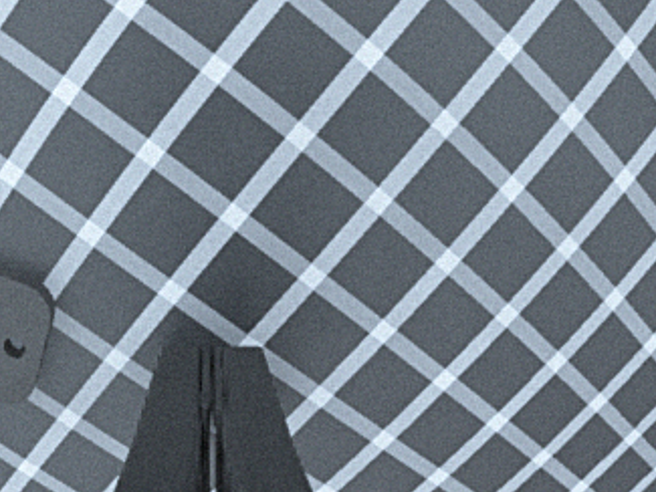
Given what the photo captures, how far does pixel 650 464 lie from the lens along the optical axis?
129 millimetres

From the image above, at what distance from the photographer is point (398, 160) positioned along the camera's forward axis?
0.322ft

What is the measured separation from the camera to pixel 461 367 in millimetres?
112

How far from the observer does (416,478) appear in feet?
0.392
